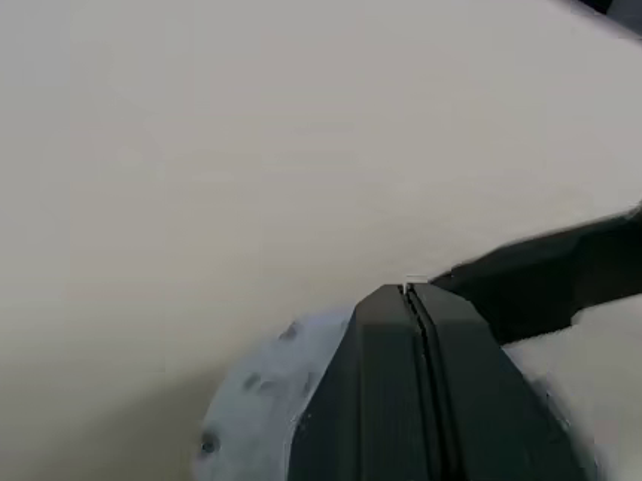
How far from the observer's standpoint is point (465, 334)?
0.072 m

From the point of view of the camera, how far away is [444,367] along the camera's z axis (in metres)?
0.067

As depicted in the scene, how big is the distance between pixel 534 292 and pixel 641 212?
0.034 meters

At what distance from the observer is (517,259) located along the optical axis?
14.6cm

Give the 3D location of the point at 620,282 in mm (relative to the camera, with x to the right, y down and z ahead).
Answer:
(75, 10, 141)

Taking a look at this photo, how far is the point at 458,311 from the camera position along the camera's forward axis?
0.257ft

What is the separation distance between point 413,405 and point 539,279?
0.092 m

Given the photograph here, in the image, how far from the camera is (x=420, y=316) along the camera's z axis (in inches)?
3.06

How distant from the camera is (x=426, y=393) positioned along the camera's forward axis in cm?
6.5

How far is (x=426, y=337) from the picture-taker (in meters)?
0.073

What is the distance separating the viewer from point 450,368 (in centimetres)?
6.6

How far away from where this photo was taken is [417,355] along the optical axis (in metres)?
0.070

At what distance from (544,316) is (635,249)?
0.092ft

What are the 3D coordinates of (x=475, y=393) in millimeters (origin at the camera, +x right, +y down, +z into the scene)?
(17, 17, 64)

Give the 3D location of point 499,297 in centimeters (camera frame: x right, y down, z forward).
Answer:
(4.6, 1.5, 14.8)
